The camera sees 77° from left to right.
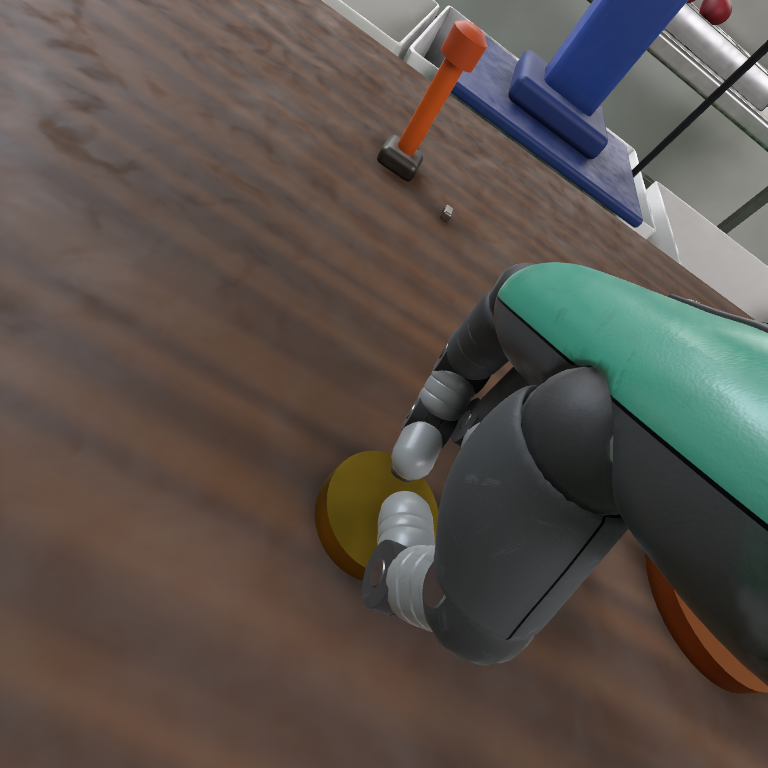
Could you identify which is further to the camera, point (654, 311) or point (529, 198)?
point (529, 198)

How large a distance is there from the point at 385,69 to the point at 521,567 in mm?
560

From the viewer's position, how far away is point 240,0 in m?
0.441

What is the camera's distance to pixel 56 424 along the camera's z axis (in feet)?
0.595

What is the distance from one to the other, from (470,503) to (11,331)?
0.194 metres

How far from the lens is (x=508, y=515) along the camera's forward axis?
3.85 inches

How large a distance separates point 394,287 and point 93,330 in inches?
7.10

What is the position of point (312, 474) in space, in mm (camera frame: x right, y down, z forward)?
(-33, 41, 221)

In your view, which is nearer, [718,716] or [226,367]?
[226,367]

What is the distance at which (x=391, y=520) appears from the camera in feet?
0.579

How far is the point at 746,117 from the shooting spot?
1.587 m

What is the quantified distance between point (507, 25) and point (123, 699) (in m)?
3.371

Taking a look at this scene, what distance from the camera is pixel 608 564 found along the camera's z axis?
0.280 meters

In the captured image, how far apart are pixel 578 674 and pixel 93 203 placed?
0.332 m

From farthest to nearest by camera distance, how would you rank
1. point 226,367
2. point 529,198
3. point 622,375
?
point 529,198 → point 226,367 → point 622,375

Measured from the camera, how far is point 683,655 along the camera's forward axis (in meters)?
0.270

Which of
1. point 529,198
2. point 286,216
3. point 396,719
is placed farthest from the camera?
point 529,198

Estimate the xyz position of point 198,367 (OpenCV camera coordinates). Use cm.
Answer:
(-8.5, -0.8, 22.2)

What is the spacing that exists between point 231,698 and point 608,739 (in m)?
0.174

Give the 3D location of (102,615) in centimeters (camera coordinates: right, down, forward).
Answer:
(-9.2, 7.6, 15.8)

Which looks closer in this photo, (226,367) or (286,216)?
(226,367)

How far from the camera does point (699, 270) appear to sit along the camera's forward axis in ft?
4.511

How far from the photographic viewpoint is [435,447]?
0.206 metres
